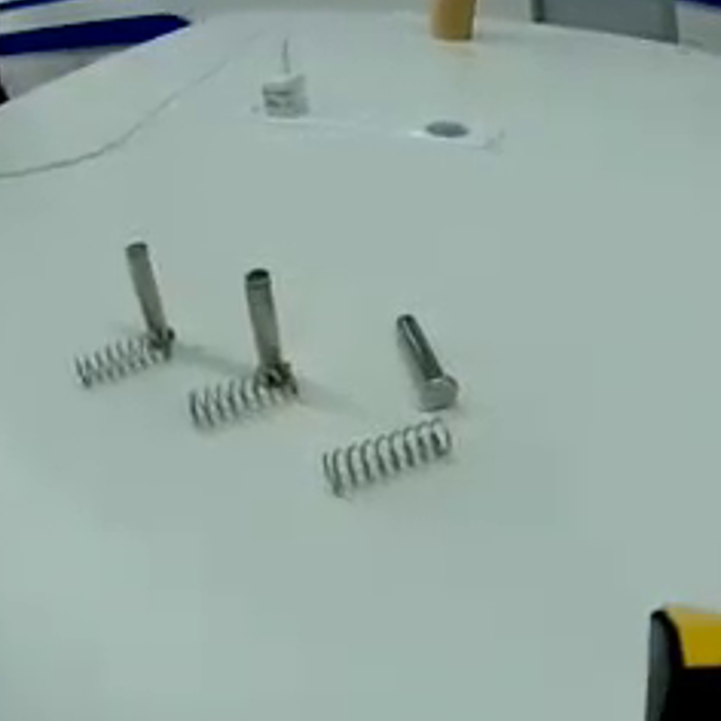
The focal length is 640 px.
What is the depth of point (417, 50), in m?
0.84
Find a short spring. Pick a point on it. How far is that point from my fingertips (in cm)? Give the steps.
Where the fingertips would meet: pixel (330, 612), depth ≈ 12.5 cm
Short spring: pixel (365, 462), depth ≈ 25.5 cm
Forward = object depth − fingertip depth = 25.5 − 12.5 = 13.0 cm
Right of the fingertips ≈ 1.8 cm
Down from the fingertips ≈ -0.4 cm
Straight-line distance = √(forward² + right² + down²) = √(13.0² + 1.8² + (-0.4)²) = 13.1 cm
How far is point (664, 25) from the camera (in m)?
1.44
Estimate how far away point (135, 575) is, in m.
0.22
